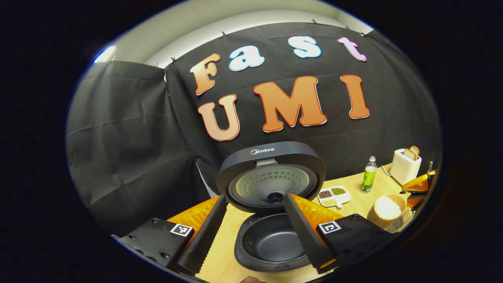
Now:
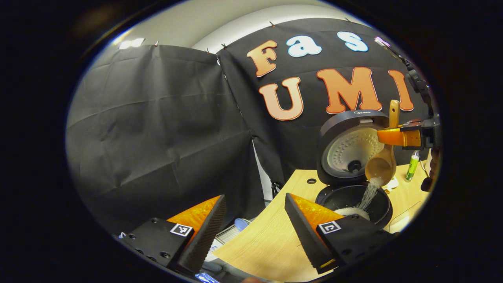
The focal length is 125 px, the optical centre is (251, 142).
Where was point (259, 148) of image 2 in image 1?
[204, 169]
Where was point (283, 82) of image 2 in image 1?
[220, 101]
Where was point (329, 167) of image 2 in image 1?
[244, 200]
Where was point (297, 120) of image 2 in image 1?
[235, 140]
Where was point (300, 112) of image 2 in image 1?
[237, 131]
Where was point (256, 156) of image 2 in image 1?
[202, 177]
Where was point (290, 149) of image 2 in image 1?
hidden
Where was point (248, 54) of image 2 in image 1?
[191, 69]
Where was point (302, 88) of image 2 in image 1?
[238, 105]
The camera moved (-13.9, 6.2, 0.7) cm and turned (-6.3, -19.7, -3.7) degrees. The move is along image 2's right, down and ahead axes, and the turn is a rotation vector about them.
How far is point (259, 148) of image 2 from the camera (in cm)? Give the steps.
In image 1: (204, 169)
Lens distortion: too large to triangulate
Depth by eye ≈ 114.1 cm
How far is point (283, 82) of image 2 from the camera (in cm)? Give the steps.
In image 1: (220, 101)
Lens distortion: too large to triangulate
Depth by eye ≈ 75.9 cm
